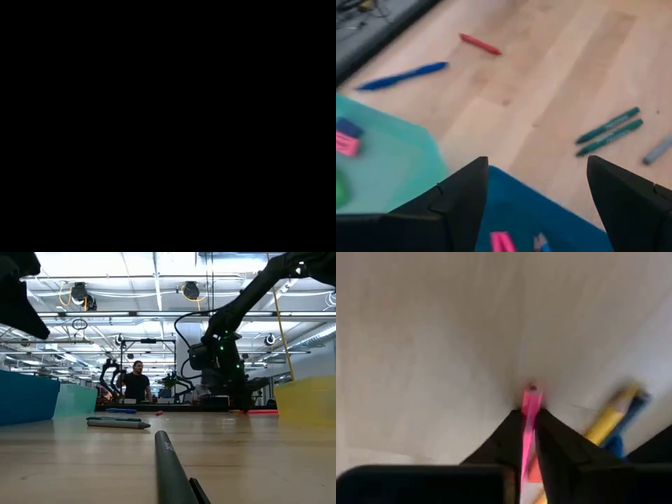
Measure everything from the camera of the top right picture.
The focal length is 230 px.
hand-cam up/down offset from the gripper's centerline to the teal bin near (384, 168) ... Down 8 cm
lateral and vertical TCP move to the blue pen near (401, 75) ... Left 19 cm and up 1 cm
the blue pen near (401, 75) depth value ... 34 cm
left/right shift for the teal bin near (384, 168) ... Left 17 cm
end effector to the red crayon near (479, 43) axial ... 28 cm
